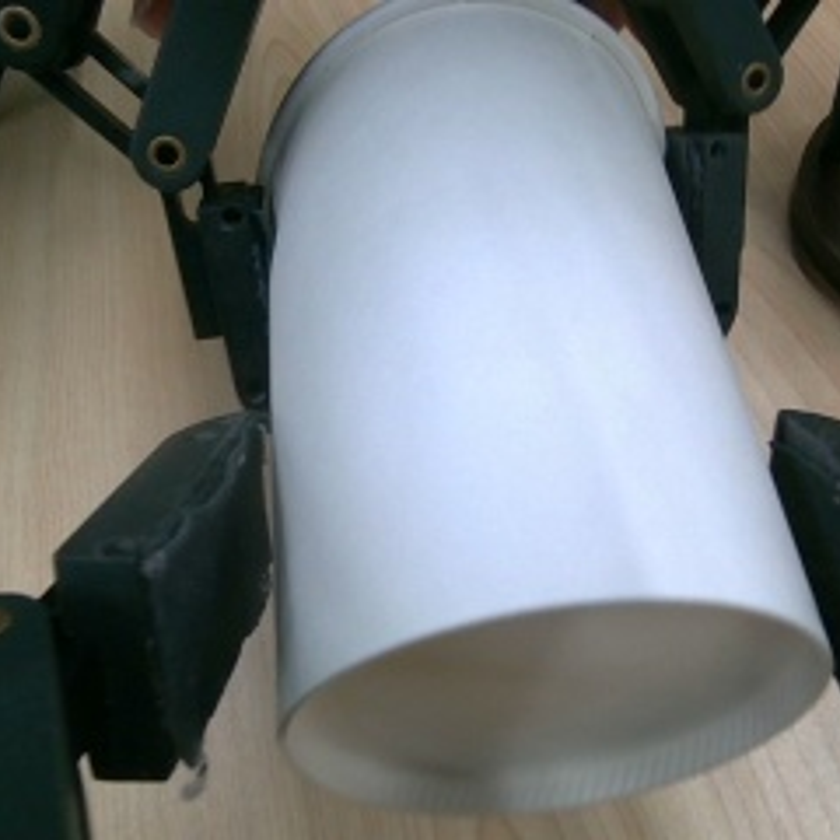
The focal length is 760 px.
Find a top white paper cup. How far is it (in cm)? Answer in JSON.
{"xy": [554, 642], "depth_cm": 6.5}
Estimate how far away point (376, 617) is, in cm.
6.4
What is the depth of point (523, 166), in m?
0.084
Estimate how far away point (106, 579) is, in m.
0.063
